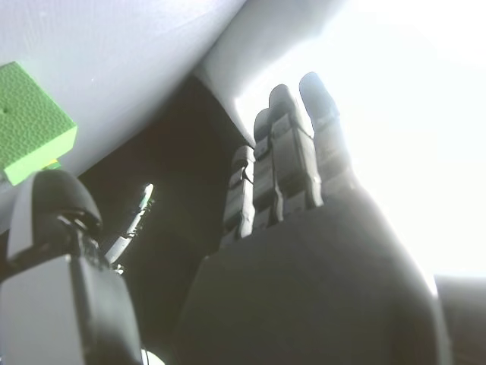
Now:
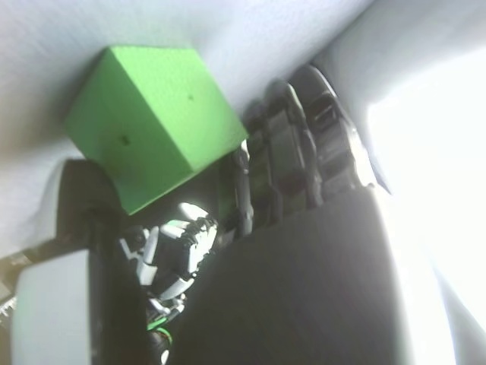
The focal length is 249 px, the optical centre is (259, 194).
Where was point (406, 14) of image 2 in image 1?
[244, 46]
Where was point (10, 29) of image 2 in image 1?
[80, 43]
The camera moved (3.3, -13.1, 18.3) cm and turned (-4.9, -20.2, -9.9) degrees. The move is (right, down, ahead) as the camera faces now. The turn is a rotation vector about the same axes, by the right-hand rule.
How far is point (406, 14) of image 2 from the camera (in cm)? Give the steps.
Match in image 1: (244, 46)
Lens distortion: small
With the camera's turn undone = (244, 46) rotated by (4.9, 20.2, 9.9) degrees = (367, 12)
Shift in x = 367 - 406 = -39 px
Pixels from centre = 367 - 259 = 108 px
Depth = (focal length * move right - pixels from centre * move ahead) / shift = (249 * 3.3 - 108 * 18.3) / (-39) = (821.7 - 1976.4) / (-39) = -1154.7 / (-39) = 29.6 cm
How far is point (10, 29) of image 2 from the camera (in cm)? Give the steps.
Match in image 1: (80, 43)
Lens distortion: too large to triangulate
Depth by eye ≈ 8.4 cm
